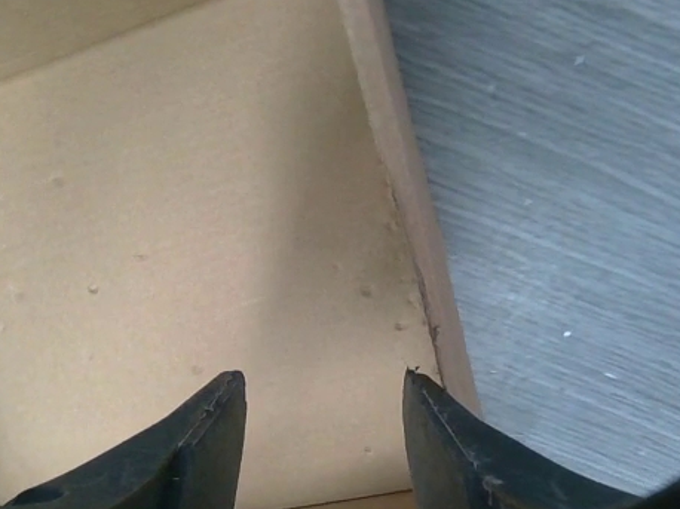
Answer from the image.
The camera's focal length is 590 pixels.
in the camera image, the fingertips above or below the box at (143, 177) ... Below.
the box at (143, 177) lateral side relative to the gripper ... Left.
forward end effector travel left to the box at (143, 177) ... 6.9 centimetres.
